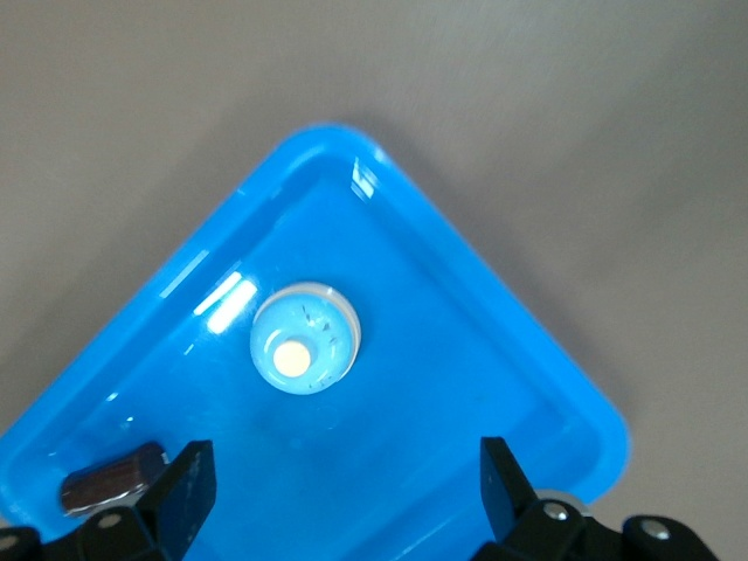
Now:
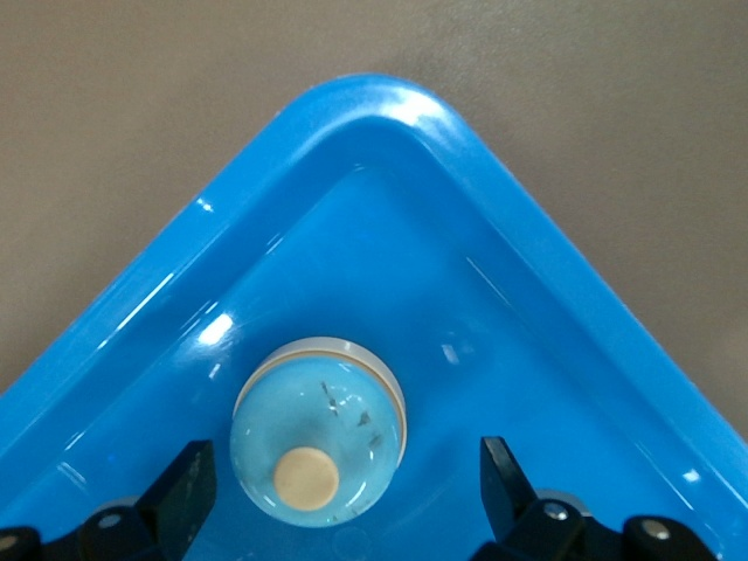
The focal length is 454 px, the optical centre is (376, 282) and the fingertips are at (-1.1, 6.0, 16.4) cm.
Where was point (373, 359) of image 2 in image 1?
[337, 295]
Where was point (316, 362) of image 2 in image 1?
[300, 295]
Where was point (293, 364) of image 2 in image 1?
[287, 296]
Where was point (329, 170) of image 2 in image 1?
[307, 181]
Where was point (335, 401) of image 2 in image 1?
[310, 316]
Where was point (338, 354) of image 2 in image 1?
[315, 292]
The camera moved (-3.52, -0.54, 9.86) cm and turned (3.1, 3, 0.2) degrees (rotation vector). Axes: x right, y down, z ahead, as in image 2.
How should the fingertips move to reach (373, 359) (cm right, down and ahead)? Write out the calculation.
Same point in image 1: (337, 295)
Lens distortion: small
With the camera's turn undone = (337, 295) rotated by (-3.1, -3, -0.2) degrees = (313, 320)
Disparity in x = 313 - 373 = -60 px
Pixels from centre = 313 - 376 = -63 px
Depth = (focal length * move right - pixels from centre * move ahead) / disparity = (454 * (-3.52) - (-63) * 9.86) / (-60) = (-1598.08 - (-621.18)) / (-60) = -976.9 / (-60) = 16.3 cm
Right of the camera = (x - centre x) * depth / focal length = (373 - 376) * 16.3 / 454 = -0.1 cm
Down from the camera = (y - centre y) * depth / focal length = (359 - 282) * 16.3 / 454 = 2.8 cm
From the fingertips = (right, down, depth) - fingertips = (-0.1, 2.8, 16.3) - (-1.1, 6.0, 16.4) = (1.0, -3.2, -0.1) cm
Between the fingers? no
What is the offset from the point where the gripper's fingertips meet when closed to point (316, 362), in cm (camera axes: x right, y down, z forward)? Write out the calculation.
Same point in image 1: (300, 295)
Lens distortion: small
With the camera's turn undone = (300, 295) rotated by (-3.1, -3, -0.2) degrees = (275, 320)
Disparity in y = 320 - 362 = -42 px
Pixels from centre = 320 - 282 = 38 px
Depth = (focal length * move down - pixels from centre * move ahead) / disparity = (454 * (-0.54) - 38 * 9.86) / (-42) = (-245.16 - 374.68) / (-42) = -619.84 / (-42) = 14.8 cm
Right of the camera = (x - centre x) * depth / focal length = (316 - 376) * 14.8 / 454 = -2.0 cm
Down from the camera = (y - centre y) * depth / focal length = (362 - 282) * 14.8 / 454 = 2.6 cm
From the fingertips = (right, down, depth) - fingertips = (-2.0, 2.6, 14.8) - (-1.1, 6.0, 16.4) = (-0.9, -3.4, -1.6) cm
Between the fingers? no
